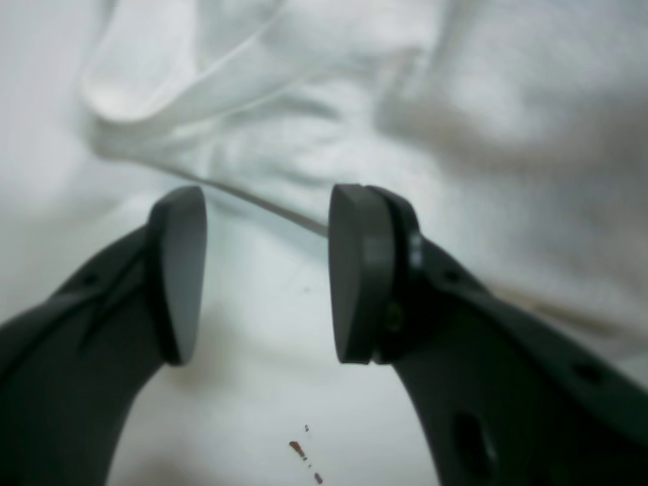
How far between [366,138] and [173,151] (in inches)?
3.95

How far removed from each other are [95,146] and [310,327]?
154 millimetres

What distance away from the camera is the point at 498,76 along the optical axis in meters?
0.190

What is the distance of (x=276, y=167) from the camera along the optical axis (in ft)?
0.672

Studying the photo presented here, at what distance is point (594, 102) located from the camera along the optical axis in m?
0.187

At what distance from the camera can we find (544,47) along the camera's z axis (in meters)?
0.189

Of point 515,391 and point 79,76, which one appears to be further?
point 79,76

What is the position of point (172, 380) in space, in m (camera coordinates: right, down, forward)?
(-0.083, 0.076, 0.221)

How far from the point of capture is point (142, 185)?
0.717 ft

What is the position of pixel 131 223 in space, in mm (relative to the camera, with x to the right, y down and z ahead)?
(-107, -11, 222)

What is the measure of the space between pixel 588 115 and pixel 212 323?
0.200 meters

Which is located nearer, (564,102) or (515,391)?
(515,391)

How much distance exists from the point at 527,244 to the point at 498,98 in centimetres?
6.5

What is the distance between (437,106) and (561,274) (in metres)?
0.091

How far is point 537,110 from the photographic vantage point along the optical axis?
0.620ft

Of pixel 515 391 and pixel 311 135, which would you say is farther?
pixel 311 135

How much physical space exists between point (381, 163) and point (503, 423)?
14.8 centimetres

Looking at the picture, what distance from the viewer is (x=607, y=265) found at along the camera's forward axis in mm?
190

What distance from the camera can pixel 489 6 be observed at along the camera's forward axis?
0.189m

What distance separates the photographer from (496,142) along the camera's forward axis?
7.55 inches

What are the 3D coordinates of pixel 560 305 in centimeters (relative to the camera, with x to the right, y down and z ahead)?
(10.1, 2.7, 19.1)
